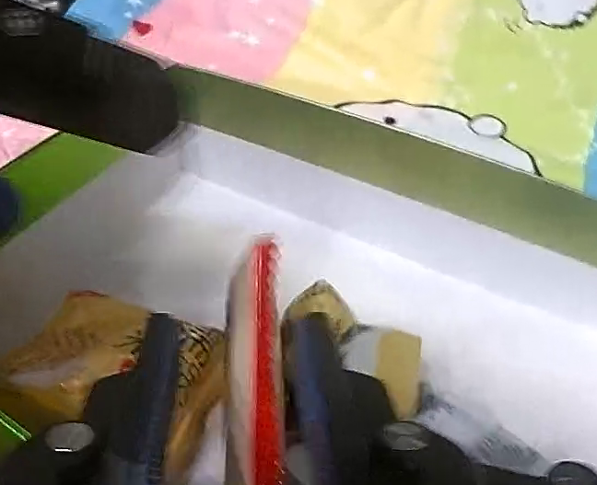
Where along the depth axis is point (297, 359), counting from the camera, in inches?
Close to 4.3 in.
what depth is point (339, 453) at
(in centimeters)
Estimated at 8.5 cm.
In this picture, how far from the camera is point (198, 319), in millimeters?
Its depth is about 252 mm.
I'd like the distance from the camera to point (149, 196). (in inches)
The depth is 11.9 in.
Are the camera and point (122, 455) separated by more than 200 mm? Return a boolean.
False
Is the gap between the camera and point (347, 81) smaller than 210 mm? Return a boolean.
False
